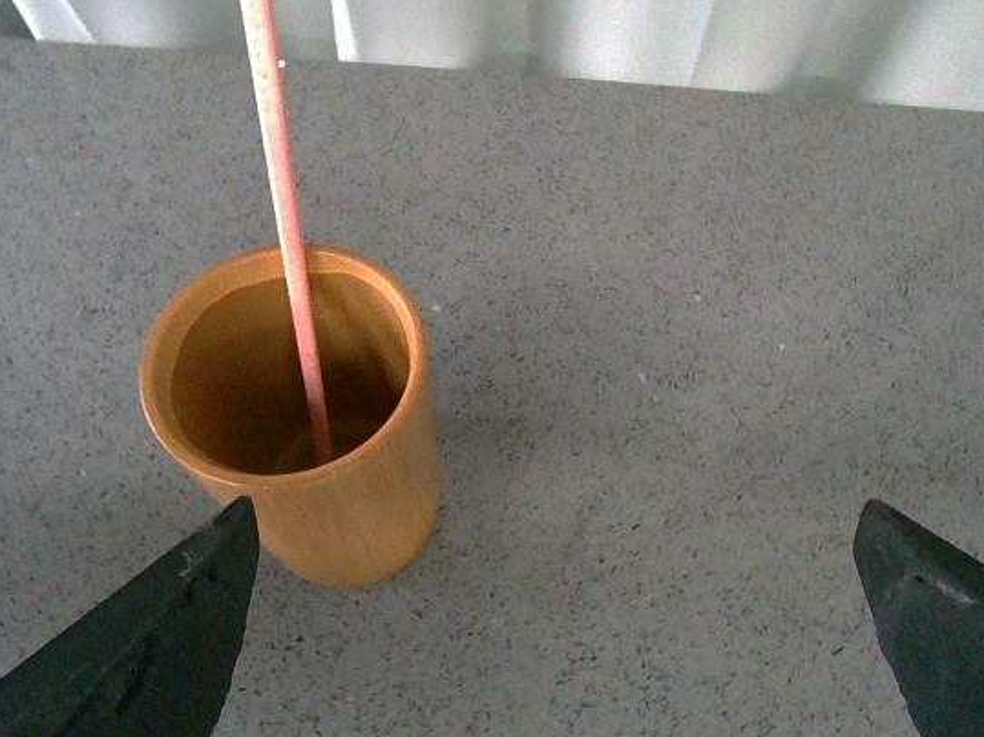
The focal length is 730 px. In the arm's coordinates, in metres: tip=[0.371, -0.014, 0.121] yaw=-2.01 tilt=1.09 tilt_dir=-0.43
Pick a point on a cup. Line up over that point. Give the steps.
Cup: at (344, 520)
Spot straight below the gripper: (496, 711)
Gap right in the image ≈ -0.051 m
Gap up in the image ≈ 0.042 m
Image right, in the arm's axes = (cos(yaw), sin(yaw)) = (cos(-2.01), sin(-2.01)) = (-0.425, -0.905)
Image up, in the arm's axes = (-sin(yaw), cos(yaw)) = (0.905, -0.425)
Move = gap right * image right + gap up * image up = -0.051 * (-0.425, -0.905) + 0.042 * (0.905, -0.425) = (0.060, 0.028) m
Goal = tip + move = (0.371, -0.014) + (0.060, 0.028) = (0.431, 0.014) m
Distance to move = sqrt(0.060^2 + 0.028^2) = 0.066 m
Lined up to begin with (within 0.02 m)? 0.066 >= 0.02, so no
